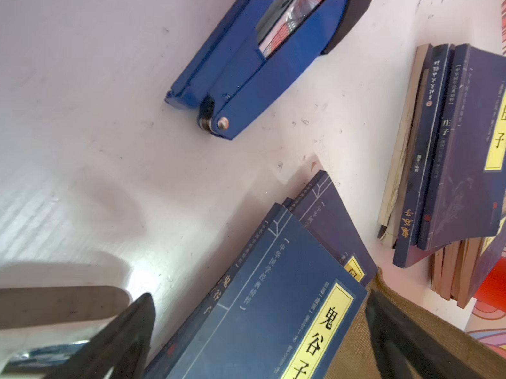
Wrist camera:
For alignment with the blue stapler located at x=272, y=33, what lateral step should the arm take? 0.8 cm right
Work out how far left or right the navy softcover book located at x=317, y=207 is from the claw. 4.7 cm right
After a 17 cm push forward along its pointing axis, is the end effector still shy of the navy softcover book located at x=317, y=207? no
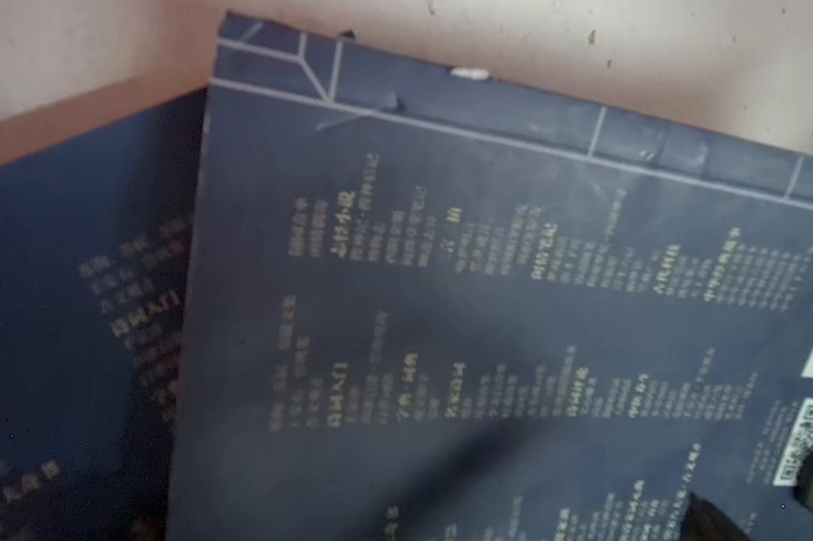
For alignment with the navy book located at x=537, y=311, what lateral step should the arm take? 2.3 cm right
After a 1.3 cm push forward along its pointing axis, is the end effector still shy of the navy book located at x=537, y=311? yes
